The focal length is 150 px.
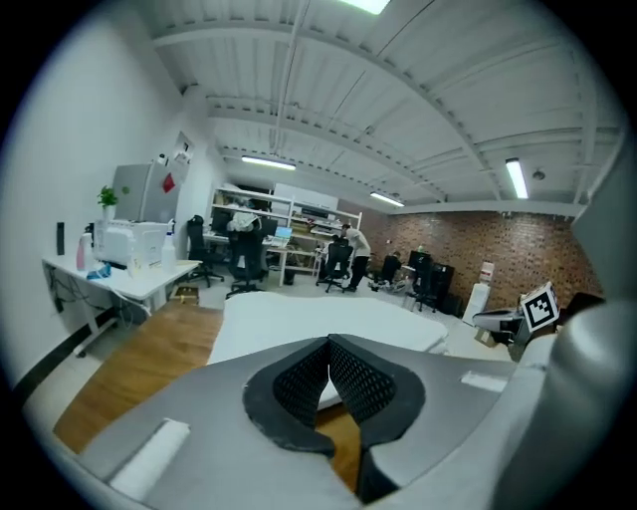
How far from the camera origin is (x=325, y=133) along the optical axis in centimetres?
201.1

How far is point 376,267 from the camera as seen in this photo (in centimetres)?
526.2

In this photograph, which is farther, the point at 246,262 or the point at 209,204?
the point at 209,204

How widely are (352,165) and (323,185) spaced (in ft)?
3.722

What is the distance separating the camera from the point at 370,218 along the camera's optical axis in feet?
19.127

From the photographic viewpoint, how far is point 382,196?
3.524m

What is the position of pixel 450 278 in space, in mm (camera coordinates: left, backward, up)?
(-3005, -2843, -475)

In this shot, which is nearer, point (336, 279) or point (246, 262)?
point (246, 262)

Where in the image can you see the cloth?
(328, 313)

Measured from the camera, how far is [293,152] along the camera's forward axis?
2873mm

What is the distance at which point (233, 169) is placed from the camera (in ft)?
10.671

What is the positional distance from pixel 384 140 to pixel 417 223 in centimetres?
282.9

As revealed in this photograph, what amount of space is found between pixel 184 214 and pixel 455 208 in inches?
212.04

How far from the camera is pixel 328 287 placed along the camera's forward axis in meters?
2.976

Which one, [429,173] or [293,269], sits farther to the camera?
[293,269]

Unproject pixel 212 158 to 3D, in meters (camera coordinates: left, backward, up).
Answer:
(2.270, -2.376, 2.073)

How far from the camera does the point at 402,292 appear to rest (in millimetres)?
3736

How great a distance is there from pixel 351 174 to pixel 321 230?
1.639m
